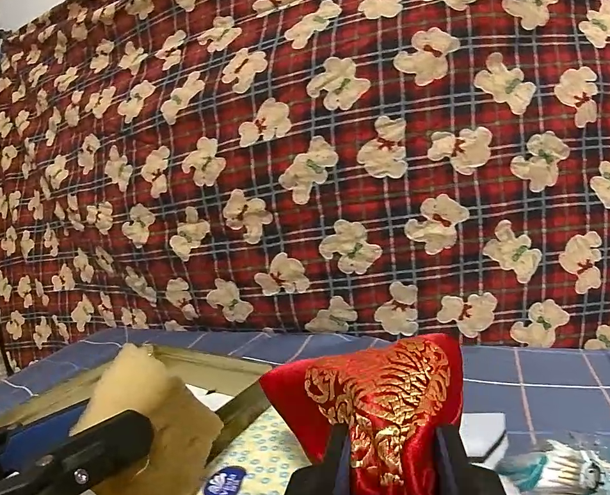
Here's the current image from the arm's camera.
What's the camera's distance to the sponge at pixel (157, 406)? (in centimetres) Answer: 14.2 centimetres
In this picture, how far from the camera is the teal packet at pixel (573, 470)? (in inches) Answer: 6.0 inches
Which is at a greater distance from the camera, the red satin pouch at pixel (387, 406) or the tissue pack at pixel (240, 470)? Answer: The tissue pack
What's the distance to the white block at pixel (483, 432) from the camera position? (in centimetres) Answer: 21.5 centimetres
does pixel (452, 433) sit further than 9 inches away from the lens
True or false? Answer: False
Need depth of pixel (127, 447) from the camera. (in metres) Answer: 0.120 metres
